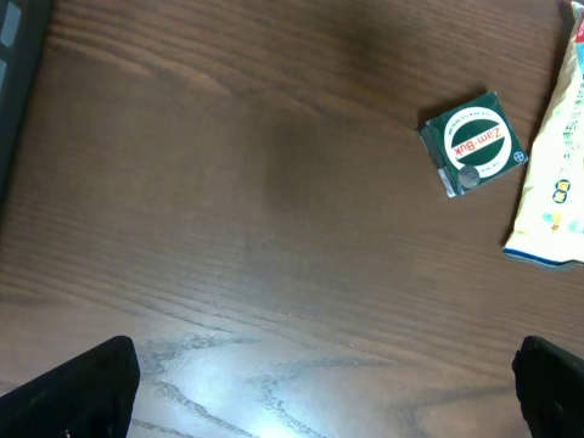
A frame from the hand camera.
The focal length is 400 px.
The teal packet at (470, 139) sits 0.257 metres from the gripper's fingertips.
